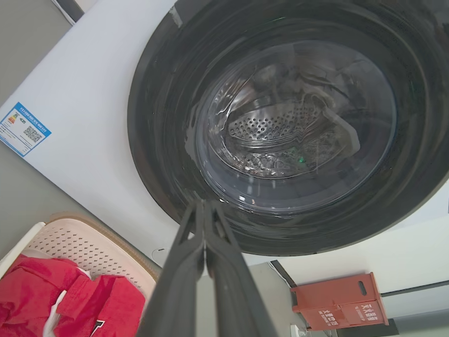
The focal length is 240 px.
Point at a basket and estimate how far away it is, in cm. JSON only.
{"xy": [65, 243], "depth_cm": 41.4}
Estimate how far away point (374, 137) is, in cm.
36.6
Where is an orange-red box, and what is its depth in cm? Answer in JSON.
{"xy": [336, 300], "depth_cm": 133.2}
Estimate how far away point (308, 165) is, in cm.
44.2
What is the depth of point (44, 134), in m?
0.42
